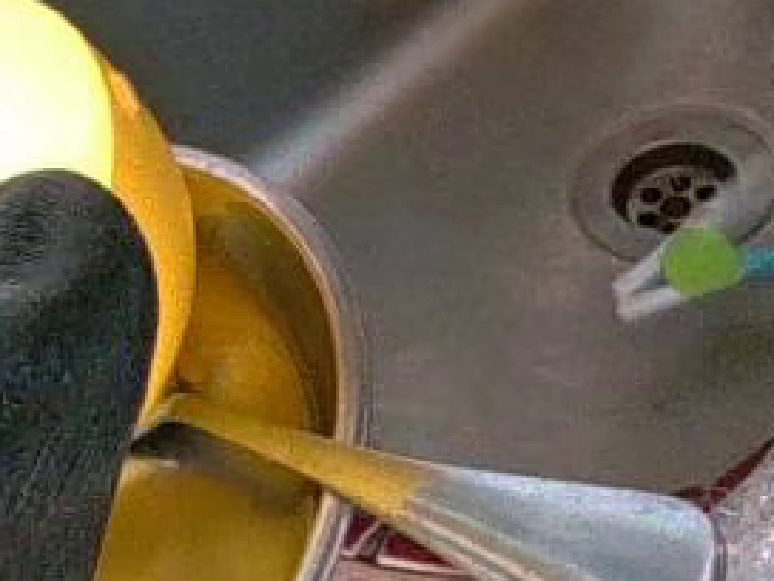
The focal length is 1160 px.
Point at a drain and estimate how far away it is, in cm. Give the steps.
Position in the image: (667, 163)
Edges: (574, 202), (771, 156)
Size in pixels = √((771 − 574)² + (202 − 156)²) = 202 px
Physical size ≈ 8.2 cm
Depth = focal length × physical size ÷ size in pixels = 1160 × 8.2 ÷ 202 = 47.1 cm
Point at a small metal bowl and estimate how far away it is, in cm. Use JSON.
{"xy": [217, 553], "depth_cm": 20.2}
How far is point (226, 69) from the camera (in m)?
0.48
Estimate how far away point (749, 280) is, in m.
0.43
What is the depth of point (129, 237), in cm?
9.8
